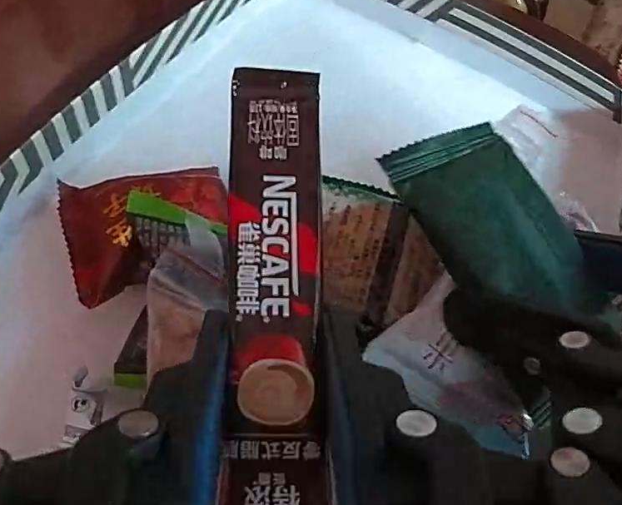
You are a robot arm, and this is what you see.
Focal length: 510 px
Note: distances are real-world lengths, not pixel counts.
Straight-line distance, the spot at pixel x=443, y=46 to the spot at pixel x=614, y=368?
Around 9.0 inches
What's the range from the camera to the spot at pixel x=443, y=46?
Around 10.5 inches
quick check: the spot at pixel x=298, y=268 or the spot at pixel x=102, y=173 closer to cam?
The spot at pixel x=298, y=268
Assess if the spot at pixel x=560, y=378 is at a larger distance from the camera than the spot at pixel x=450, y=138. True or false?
False
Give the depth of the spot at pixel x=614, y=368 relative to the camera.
Around 3.5 inches
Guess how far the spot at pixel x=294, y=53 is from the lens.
Around 9.9 inches
